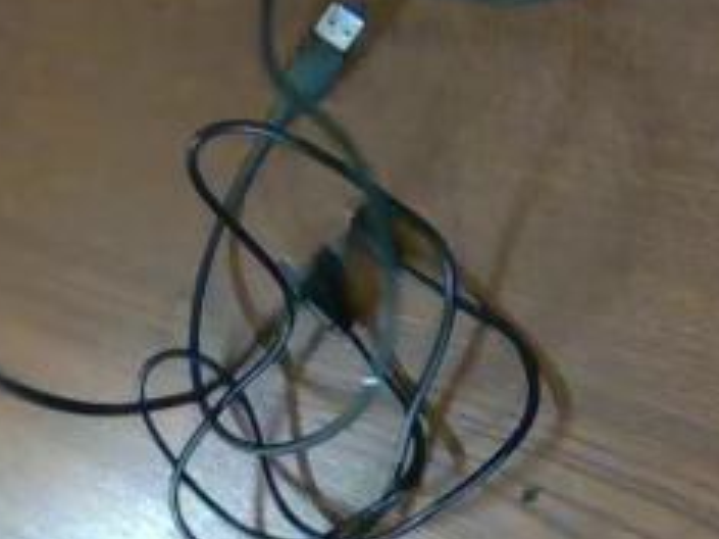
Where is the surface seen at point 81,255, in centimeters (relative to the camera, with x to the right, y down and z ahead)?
(-12.1, -0.6, 42.1)

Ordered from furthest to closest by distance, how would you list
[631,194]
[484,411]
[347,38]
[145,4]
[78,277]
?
[78,277] > [145,4] > [347,38] > [484,411] > [631,194]

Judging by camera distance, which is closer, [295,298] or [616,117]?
[616,117]

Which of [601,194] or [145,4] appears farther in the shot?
[145,4]

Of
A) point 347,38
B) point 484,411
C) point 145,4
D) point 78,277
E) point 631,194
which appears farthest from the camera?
point 78,277

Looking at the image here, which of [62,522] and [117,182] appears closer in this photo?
[117,182]

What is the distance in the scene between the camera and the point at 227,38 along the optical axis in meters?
0.37

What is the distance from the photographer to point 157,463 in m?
0.40

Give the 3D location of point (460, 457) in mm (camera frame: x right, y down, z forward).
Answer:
(31, 60, 319)

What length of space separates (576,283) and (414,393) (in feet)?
0.21

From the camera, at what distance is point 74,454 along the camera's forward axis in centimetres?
43.0

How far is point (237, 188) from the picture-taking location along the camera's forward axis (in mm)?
369

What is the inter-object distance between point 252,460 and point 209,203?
0.323 ft

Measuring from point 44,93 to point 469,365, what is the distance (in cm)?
23.4

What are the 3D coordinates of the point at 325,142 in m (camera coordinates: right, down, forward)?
(-0.013, -0.042, 0.345)

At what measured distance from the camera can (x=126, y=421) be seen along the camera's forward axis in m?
0.41

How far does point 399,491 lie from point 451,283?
0.07 m

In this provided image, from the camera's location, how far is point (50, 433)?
0.44m

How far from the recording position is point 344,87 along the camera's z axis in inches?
13.42

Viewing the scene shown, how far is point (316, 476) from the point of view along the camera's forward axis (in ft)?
1.16

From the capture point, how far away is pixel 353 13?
33.5 centimetres

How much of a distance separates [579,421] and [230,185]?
0.15m

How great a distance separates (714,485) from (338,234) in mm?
142
